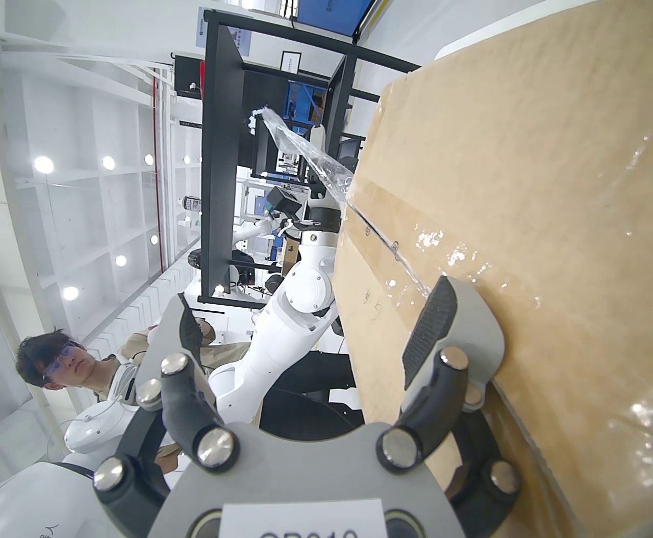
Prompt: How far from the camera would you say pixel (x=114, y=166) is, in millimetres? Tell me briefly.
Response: Looking through the camera, pixel (x=114, y=166) is about 3432 mm away.

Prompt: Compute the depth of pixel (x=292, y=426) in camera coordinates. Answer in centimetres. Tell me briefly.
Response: Looking through the camera, pixel (x=292, y=426) is about 81 cm away.

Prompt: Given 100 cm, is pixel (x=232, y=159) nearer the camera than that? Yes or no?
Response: Yes.

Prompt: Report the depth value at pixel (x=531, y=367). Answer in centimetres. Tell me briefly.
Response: The range from the camera to pixel (x=531, y=367) is 8 cm.

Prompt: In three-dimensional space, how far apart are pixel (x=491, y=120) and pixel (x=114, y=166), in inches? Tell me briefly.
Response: In the real scene, pixel (x=491, y=120) and pixel (x=114, y=166) are separated by 187 in, point to point.

